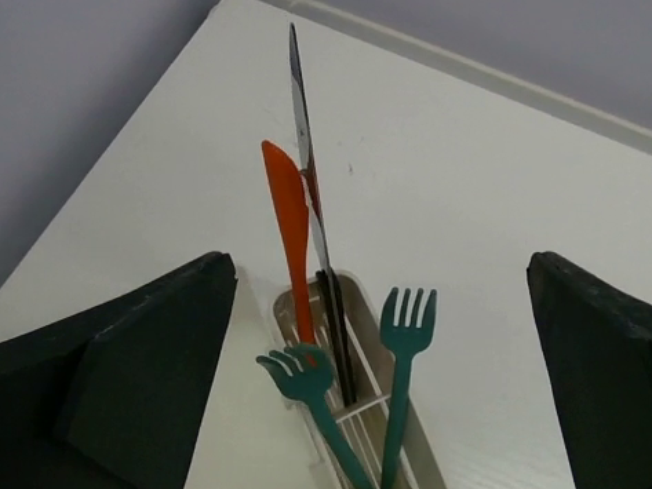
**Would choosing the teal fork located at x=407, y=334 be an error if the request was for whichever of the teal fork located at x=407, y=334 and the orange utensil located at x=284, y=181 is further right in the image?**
No.

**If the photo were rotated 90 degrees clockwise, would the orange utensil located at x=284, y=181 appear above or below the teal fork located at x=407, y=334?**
Above.

